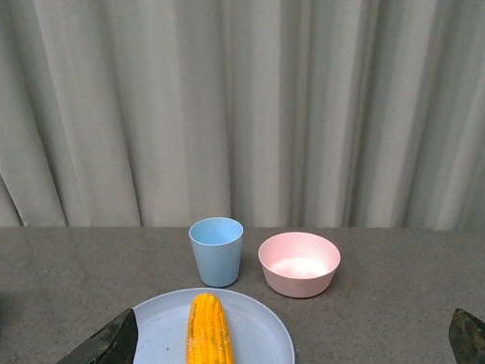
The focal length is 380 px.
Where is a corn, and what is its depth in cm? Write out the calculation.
Position in the image: (211, 353)
Endpoints: (186, 354), (232, 354)
Apparent size = 232 - 186 = 46 px
True size ≈ 4.9 cm
Distance = focal length · true size / apparent size = 380 · 4.9 / 46 = 40.5 cm
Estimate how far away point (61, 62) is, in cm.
55.4
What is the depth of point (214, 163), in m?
0.66
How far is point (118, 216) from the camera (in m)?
0.71
